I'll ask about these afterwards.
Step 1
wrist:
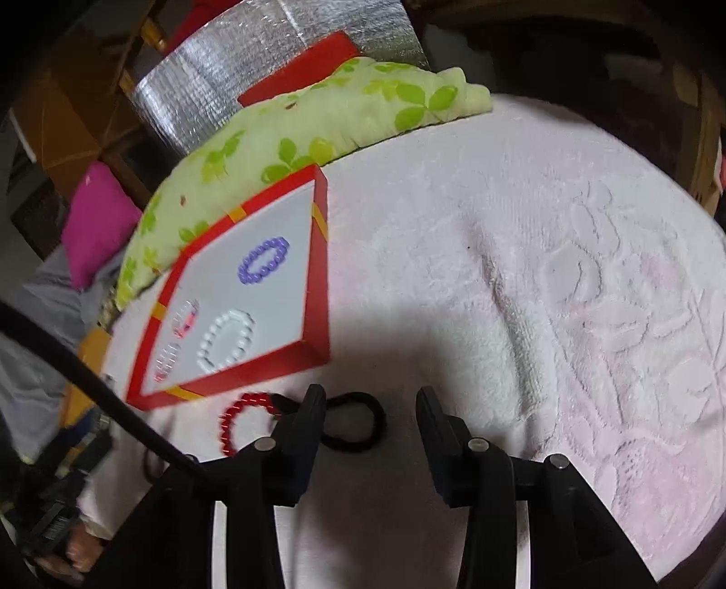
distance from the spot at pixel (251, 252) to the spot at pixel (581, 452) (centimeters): 32.4
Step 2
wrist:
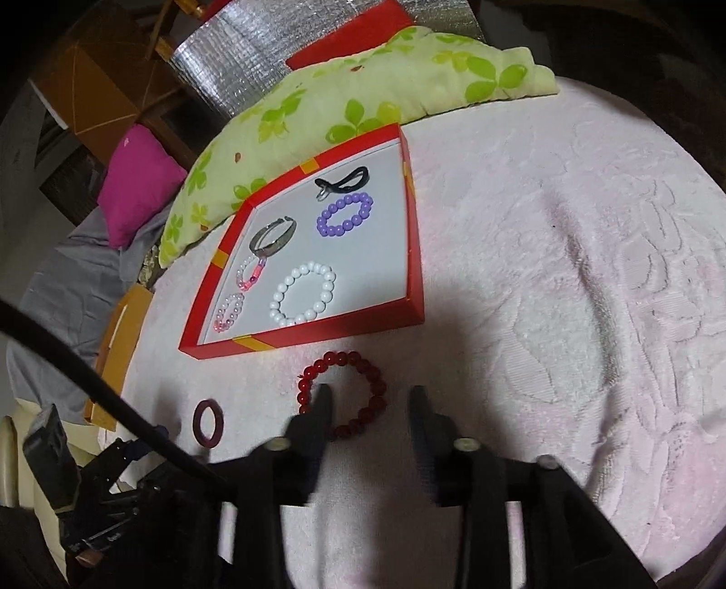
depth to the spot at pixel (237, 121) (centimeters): 43.2
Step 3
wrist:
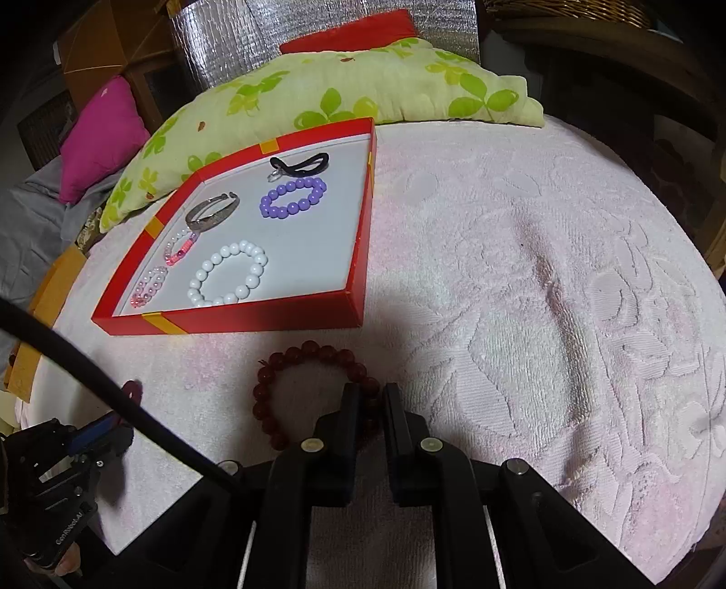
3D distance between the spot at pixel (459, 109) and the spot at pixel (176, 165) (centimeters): 46.0
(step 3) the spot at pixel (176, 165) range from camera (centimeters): 34.0
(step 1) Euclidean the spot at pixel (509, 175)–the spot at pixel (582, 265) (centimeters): 12.8
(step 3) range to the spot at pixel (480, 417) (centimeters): 11.2
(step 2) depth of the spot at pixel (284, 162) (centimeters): 38.8
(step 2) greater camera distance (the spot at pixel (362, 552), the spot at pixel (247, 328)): spot at pixel (247, 328)
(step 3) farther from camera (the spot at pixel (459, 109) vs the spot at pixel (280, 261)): spot at pixel (459, 109)
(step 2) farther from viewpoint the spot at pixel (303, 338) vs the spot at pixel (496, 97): spot at pixel (496, 97)
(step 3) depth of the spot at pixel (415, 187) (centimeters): 21.8
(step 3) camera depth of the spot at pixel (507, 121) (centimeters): 30.1
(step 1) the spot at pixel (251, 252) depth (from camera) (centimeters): 27.8
